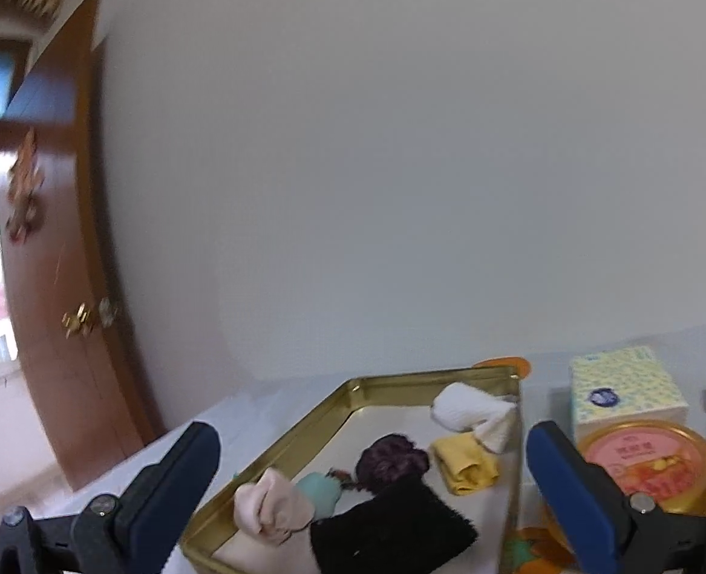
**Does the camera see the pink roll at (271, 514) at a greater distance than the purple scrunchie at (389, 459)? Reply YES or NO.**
NO

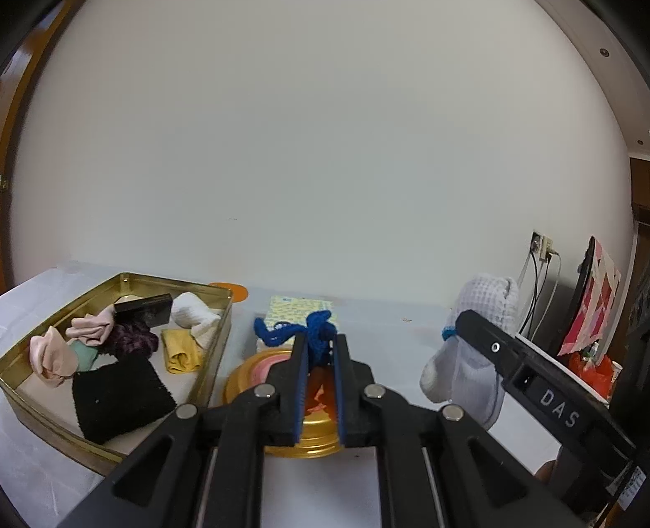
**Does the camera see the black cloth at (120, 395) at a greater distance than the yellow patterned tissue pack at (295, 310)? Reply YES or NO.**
NO

